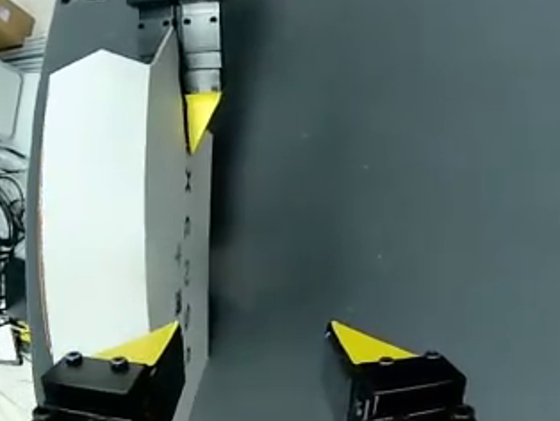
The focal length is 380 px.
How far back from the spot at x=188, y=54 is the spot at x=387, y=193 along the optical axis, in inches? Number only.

5.1

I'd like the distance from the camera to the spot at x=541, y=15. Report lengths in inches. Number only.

12.2

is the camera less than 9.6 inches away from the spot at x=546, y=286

no

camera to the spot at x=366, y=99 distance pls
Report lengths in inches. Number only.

12.2

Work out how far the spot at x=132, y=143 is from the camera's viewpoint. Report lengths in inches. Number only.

5.3

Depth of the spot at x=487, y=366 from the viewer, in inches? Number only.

12.4

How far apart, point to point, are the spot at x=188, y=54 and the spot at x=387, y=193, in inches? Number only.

8.0

